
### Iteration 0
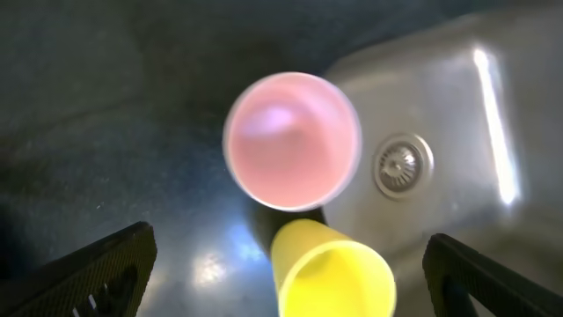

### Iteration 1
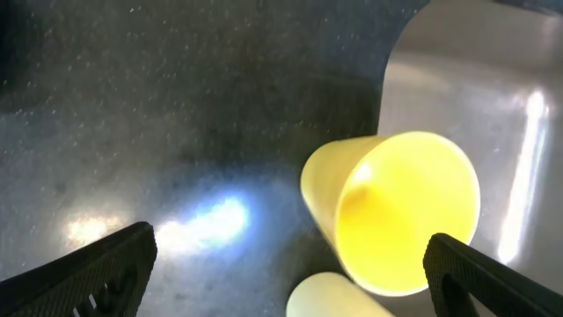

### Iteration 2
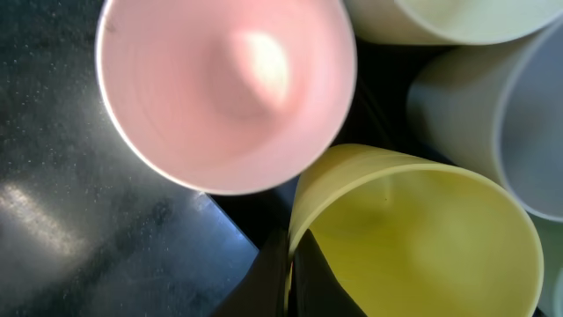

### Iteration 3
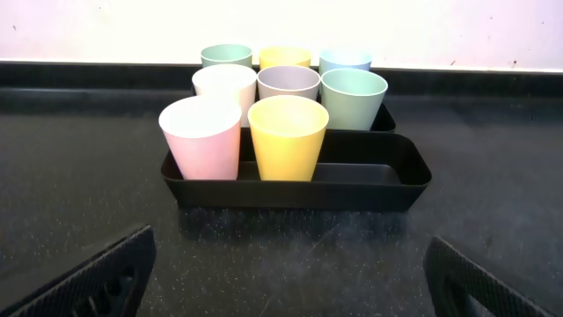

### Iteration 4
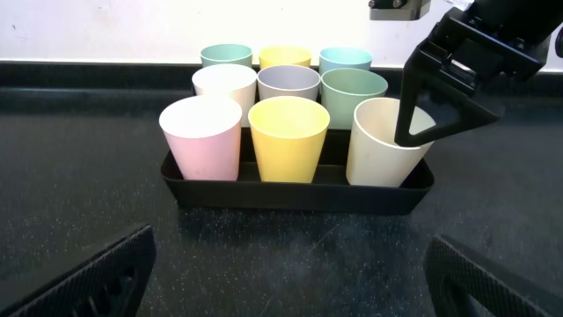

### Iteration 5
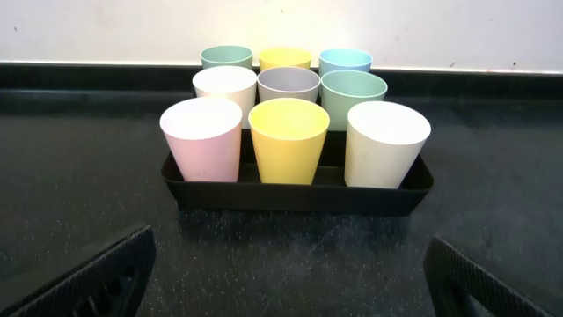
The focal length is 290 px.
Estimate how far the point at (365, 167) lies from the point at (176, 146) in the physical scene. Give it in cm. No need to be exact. 17
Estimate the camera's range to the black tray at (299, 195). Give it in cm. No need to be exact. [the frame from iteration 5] 27
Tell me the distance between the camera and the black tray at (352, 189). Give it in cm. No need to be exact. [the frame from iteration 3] 26
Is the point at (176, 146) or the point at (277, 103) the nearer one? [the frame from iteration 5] point at (176, 146)
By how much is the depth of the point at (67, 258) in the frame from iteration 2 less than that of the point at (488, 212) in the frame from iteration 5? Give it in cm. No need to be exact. 10
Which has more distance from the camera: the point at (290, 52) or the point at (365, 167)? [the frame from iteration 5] point at (290, 52)
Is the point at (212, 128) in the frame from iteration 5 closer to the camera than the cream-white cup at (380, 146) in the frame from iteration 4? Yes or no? no
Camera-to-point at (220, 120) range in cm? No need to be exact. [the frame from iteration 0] 23
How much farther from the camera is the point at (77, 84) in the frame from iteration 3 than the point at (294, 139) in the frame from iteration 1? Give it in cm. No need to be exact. 29
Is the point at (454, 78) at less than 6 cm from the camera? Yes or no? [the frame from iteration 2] no
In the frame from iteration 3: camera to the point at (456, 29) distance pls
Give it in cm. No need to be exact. 44
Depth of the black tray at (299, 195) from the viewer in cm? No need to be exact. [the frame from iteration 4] 27
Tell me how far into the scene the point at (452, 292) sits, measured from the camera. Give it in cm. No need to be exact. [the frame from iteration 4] 8
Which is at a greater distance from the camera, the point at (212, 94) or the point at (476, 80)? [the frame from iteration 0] point at (476, 80)
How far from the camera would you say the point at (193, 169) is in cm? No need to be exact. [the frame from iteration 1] 18
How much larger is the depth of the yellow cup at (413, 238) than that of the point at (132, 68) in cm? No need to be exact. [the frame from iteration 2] 4
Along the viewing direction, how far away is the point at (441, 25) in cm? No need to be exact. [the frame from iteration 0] 28
